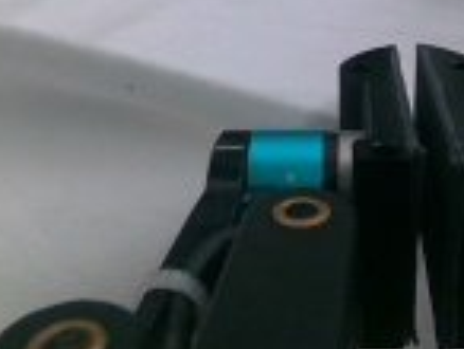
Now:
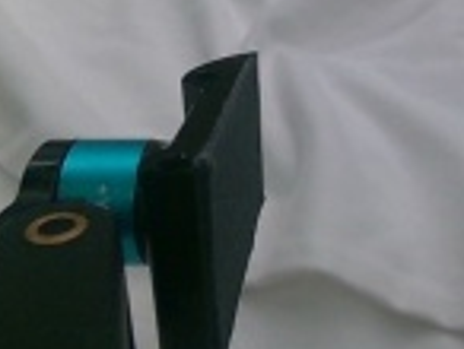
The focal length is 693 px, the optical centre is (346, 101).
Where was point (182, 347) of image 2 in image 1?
on the gripper
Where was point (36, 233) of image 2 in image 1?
on the gripper
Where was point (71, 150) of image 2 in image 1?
on the gripper
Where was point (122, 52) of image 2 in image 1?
out of view
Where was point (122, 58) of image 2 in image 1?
out of view
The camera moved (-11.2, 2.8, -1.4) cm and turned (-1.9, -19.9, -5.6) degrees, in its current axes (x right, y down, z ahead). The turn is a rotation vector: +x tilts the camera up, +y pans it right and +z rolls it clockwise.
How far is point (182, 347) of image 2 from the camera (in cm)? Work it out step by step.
Match in image 1: it moves with the camera, so can't triangulate
Depth by eye ≈ 8.2 cm
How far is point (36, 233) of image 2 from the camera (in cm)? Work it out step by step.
Match in image 1: it moves with the camera, so can't triangulate
Depth by eye ≈ 7.0 cm
